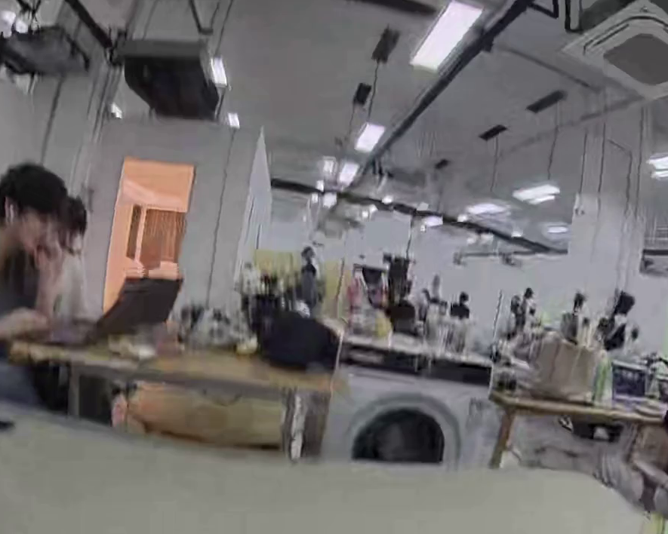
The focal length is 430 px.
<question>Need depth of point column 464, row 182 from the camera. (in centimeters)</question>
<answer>Around 903.7 cm</answer>
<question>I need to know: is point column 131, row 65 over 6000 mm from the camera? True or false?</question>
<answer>False</answer>
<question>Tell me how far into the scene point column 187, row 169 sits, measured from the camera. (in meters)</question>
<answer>Around 6.048 m</answer>
